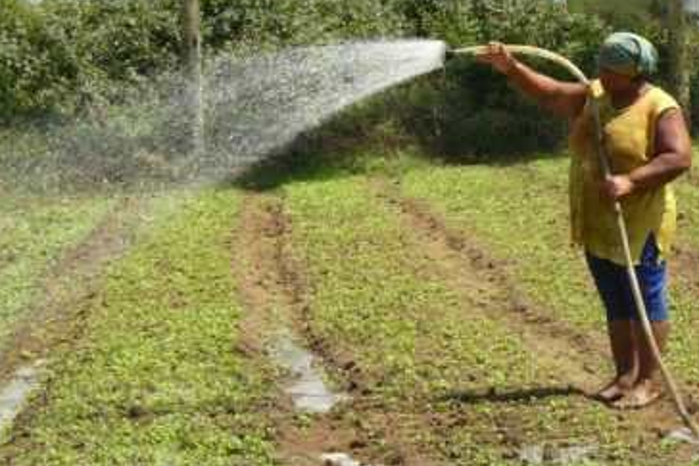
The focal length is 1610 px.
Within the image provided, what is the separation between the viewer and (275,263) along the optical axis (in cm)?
1292

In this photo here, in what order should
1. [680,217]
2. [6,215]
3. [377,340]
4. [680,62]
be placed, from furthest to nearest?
[680,62] > [6,215] > [680,217] > [377,340]

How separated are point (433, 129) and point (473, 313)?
32.1 feet

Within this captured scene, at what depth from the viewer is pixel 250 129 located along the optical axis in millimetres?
19249

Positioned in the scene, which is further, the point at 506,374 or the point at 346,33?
the point at 346,33

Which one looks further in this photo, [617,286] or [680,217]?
[680,217]

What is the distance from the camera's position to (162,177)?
717 inches

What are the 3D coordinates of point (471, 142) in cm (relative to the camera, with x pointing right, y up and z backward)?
(149, 110, -1960)

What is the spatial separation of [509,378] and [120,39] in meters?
11.8

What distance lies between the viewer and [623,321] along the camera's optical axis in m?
7.63

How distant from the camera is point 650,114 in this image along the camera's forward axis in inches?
289

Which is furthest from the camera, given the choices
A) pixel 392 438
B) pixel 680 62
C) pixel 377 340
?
pixel 680 62

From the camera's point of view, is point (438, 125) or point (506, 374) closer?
point (506, 374)

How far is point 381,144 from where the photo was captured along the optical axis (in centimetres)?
1957

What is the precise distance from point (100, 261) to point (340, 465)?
634cm

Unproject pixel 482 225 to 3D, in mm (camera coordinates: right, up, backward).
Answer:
(1177, 68, -14198)

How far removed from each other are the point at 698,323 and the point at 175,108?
33.9 feet

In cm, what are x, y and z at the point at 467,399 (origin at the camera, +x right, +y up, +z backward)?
(58, -82, -790)

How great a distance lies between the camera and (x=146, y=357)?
364 inches

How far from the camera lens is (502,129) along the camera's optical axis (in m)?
19.5

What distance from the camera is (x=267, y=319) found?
35.1 ft

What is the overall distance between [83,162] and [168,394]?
10528mm

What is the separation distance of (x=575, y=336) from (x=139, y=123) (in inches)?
406
